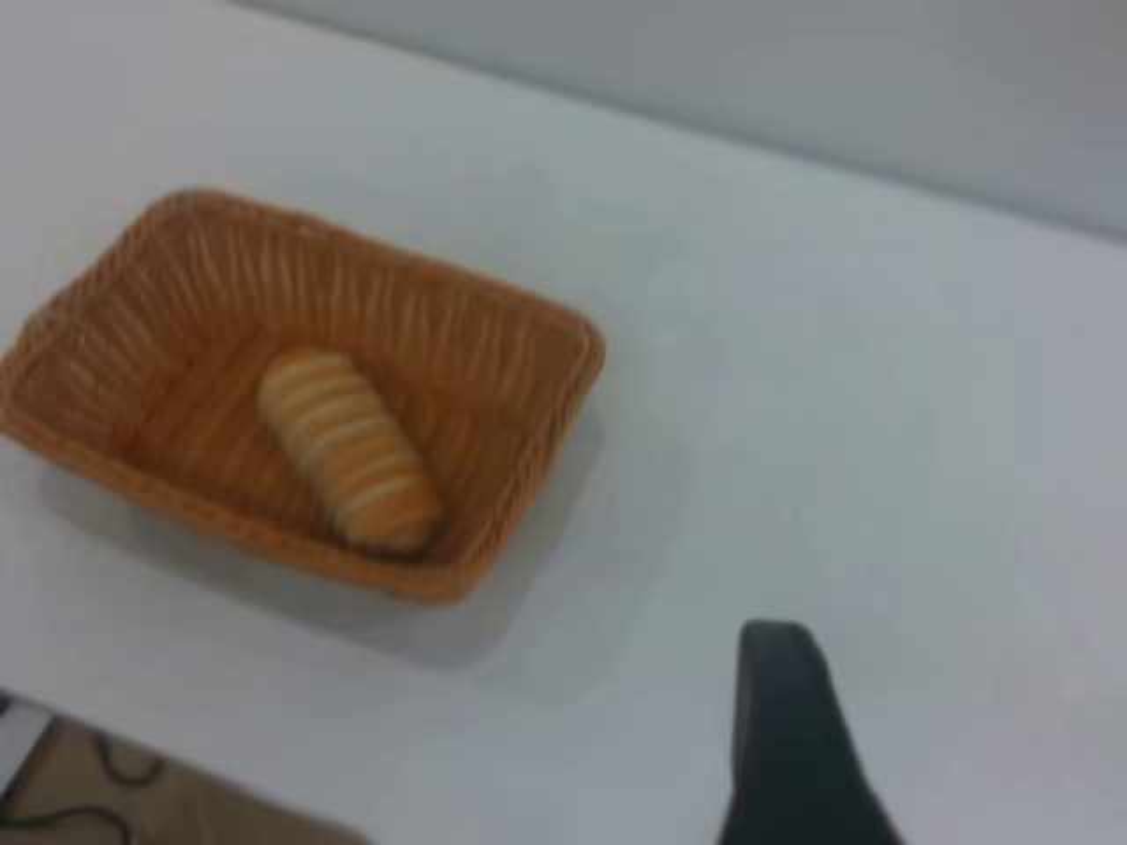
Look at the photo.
Want the basket @ <131, 377> closer to the image centre? Push it from which side, right or left?

left

If each half of the frame held a separate inventory, which half's inventory, left or right, would be missing the basket @ <131, 377>?

right

